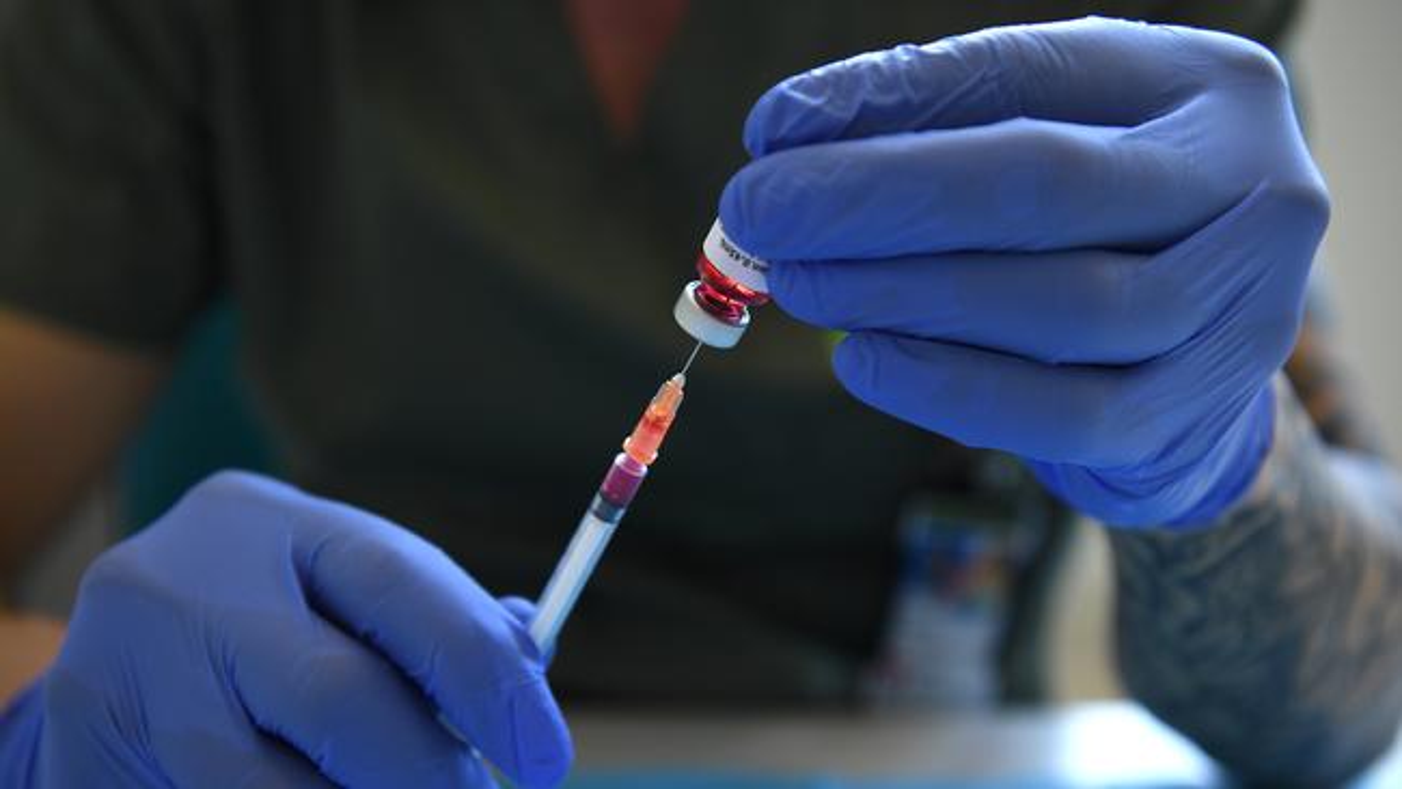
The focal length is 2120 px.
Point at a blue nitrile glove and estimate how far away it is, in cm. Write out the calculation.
Location: (1049, 248)
Opposite edges: (747, 136), (1295, 335)
Apparent size = √((1295 - 747)² + (335 - 136)²) = 583 px
Actual size ≈ 11.0 cm
Distance from the camera = focal length × actual size / apparent size = 2120 × 11.0 / 583 = 40.0 cm
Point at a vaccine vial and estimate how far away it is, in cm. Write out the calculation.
Location: (721, 292)
Opposite edges: (706, 343), (734, 242)
Apparent size = √((734 - 706)² + (343 - 242)²) = 105 px
Actual size ≈ 2.0 cm
Distance from the camera = focal length × actual size / apparent size = 2120 × 2.0 / 105 = 40.4 cm
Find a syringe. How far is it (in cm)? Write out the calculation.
Location: (607, 509)
Opposite edges: (535, 643), (697, 343)
Apparent size = √((697 - 535)² + (643 - 343)²) = 341 px
Actual size ≈ 6.9 cm
Distance from the camera = focal length × actual size / apparent size = 2120 × 6.9 / 341 = 42.9 cm
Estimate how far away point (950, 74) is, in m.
0.396
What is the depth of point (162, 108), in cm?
60.6
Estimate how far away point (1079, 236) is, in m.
0.394
